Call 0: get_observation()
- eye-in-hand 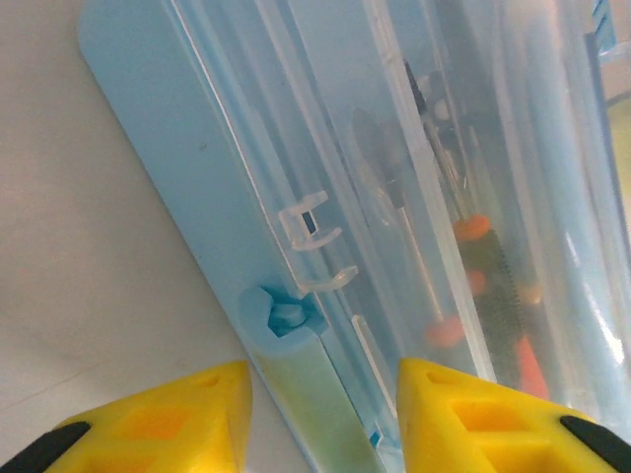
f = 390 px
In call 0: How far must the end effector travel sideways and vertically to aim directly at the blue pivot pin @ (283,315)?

Move the gripper 9 millimetres to the left and 15 millimetres up.

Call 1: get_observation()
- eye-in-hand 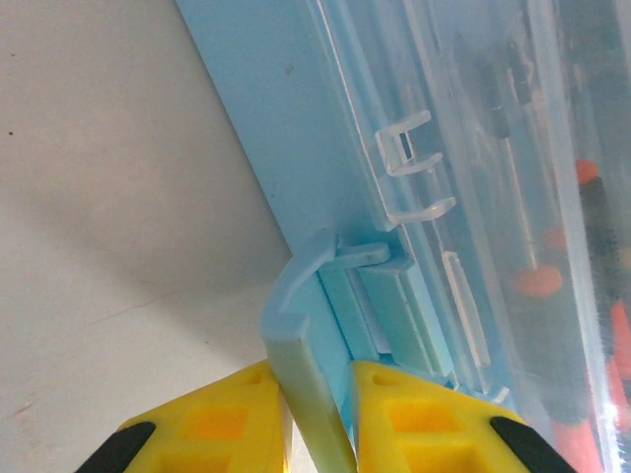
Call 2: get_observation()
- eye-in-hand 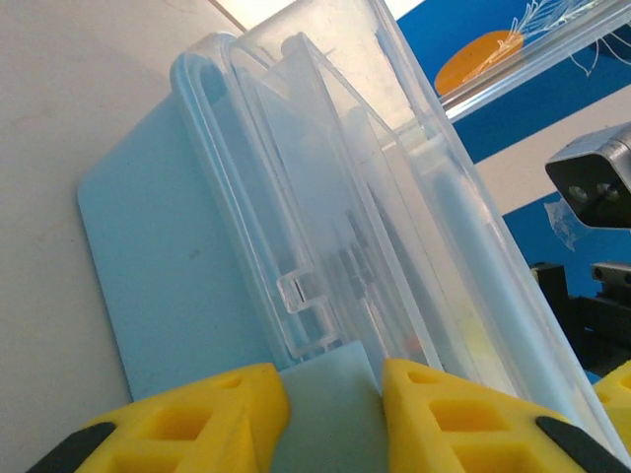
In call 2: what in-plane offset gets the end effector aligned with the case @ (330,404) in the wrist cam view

2 millimetres to the right and 1 millimetre down, then it's aligned.

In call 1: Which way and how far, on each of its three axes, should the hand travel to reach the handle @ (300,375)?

Looks like 4 millimetres to the left, 16 millimetres up and 14 millimetres back.

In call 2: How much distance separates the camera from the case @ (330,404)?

That's 88 millimetres.

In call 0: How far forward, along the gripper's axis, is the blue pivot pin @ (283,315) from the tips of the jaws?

6 millimetres ahead.

